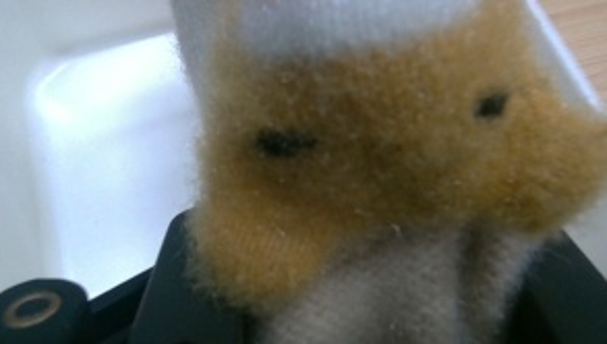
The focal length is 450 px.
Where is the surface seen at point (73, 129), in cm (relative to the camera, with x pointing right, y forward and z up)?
(-10.7, 20.9, 2.0)

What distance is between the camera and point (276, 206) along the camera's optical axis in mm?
62

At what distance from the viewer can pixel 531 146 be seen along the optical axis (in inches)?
2.35

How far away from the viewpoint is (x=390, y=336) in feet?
0.21

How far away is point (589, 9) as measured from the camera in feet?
0.83

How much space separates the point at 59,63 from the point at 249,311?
0.671 feet

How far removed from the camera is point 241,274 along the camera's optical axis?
6.2 cm

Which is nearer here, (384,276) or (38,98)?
(384,276)

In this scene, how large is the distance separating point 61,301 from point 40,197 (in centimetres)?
15.5

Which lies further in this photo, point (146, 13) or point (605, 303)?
point (146, 13)

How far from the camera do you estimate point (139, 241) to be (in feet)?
0.64

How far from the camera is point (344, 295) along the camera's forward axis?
6.5cm

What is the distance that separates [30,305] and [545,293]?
0.240 ft

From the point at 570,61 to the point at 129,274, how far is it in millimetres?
246

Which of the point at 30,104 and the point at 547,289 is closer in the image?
the point at 547,289

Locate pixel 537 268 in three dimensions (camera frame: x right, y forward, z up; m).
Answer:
(0.036, 0.068, -0.015)

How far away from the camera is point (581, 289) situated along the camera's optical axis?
6.4cm

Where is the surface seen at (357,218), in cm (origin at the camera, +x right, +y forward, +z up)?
(0.7, 6.2, -0.6)

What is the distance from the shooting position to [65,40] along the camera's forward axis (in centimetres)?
21.7

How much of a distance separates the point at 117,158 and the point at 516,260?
184mm
